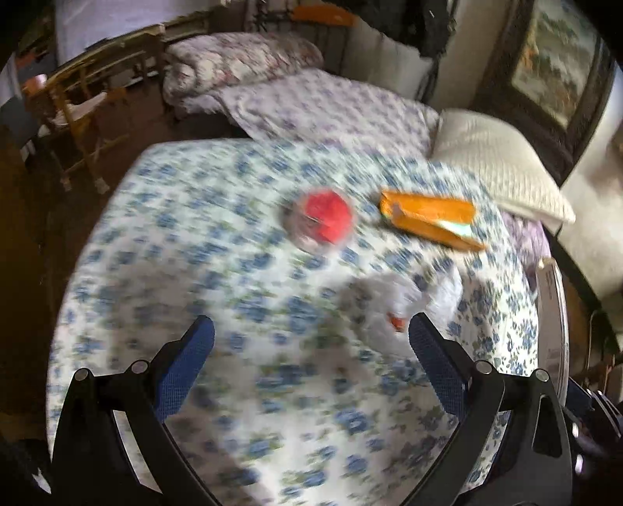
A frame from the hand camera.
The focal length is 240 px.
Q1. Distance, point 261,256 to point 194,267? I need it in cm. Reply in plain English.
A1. The distance from point 261,256 to point 194,267 is 5.3 centimetres.

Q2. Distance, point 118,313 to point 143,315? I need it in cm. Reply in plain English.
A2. The distance from point 118,313 to point 143,315 is 2.5 centimetres.

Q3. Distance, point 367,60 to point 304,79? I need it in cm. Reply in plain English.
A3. The distance from point 367,60 to point 304,79 is 48.1 centimetres.

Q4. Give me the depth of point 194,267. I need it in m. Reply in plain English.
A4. The z-distance from the camera to point 194,267 is 0.169 metres.

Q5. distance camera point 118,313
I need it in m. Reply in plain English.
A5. Measured from the camera, point 118,313 is 0.137 metres away.

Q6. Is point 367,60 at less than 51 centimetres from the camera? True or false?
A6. false

